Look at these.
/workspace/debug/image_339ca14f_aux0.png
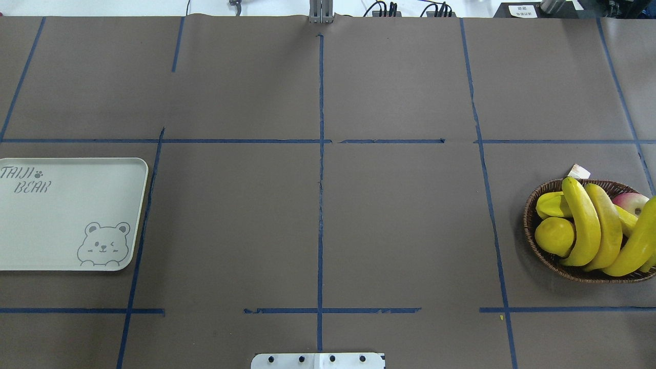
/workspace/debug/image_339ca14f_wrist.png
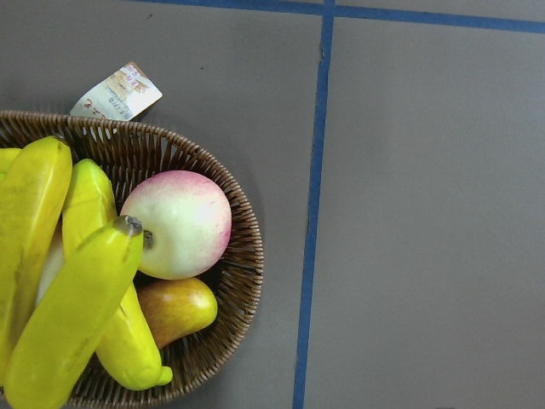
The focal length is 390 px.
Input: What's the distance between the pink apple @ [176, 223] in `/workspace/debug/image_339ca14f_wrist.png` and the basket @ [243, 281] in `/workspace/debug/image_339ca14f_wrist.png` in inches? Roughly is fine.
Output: 3
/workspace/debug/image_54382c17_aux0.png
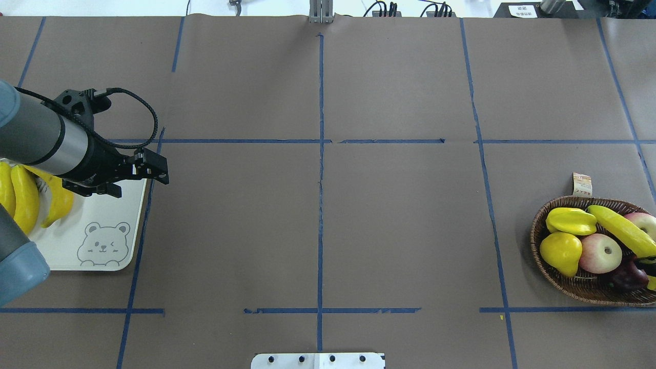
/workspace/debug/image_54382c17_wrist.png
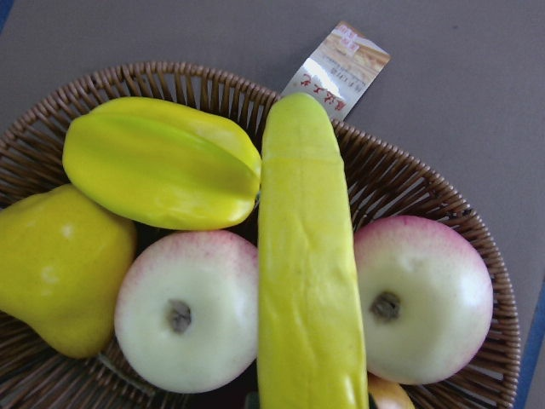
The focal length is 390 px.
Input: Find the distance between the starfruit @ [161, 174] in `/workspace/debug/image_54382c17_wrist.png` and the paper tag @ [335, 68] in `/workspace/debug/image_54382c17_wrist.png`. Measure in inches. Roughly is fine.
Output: 5
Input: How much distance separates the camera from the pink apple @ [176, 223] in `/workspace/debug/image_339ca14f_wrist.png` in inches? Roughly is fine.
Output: 11
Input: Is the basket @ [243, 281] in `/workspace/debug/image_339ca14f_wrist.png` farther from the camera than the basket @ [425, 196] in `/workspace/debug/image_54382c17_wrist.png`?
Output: yes
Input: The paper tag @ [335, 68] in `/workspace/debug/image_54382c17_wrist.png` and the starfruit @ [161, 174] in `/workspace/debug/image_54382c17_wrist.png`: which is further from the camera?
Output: paper tag
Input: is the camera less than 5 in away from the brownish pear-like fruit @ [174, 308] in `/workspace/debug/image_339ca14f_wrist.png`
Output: no
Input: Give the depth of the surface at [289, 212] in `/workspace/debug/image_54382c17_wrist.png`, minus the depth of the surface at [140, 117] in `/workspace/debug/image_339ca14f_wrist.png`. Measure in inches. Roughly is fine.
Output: -10
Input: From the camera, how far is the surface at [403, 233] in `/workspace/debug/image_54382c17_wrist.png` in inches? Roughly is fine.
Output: 7
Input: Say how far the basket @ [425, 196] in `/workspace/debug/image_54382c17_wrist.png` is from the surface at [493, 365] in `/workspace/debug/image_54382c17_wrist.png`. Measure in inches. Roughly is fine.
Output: 4
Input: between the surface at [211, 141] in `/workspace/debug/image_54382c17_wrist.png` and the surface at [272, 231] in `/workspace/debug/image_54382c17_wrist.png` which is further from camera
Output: surface at [211, 141] in `/workspace/debug/image_54382c17_wrist.png`
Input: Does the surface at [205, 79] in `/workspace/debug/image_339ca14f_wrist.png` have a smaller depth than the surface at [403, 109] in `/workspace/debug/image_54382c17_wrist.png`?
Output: no
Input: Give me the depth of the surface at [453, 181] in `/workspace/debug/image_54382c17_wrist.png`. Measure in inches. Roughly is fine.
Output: 10
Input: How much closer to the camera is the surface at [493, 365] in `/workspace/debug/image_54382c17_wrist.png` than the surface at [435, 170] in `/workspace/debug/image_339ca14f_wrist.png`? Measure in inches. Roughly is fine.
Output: 6
